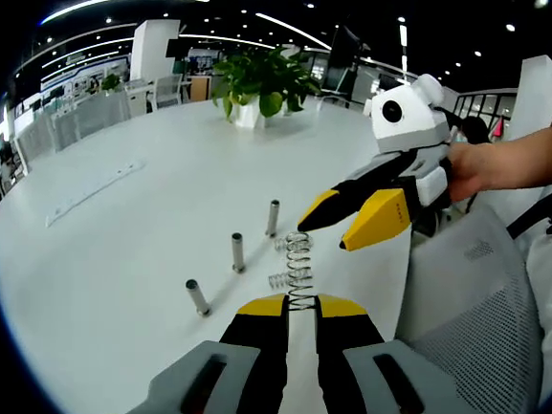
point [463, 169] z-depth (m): 0.134
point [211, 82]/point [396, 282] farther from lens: point [211, 82]
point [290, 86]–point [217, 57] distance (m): 6.150
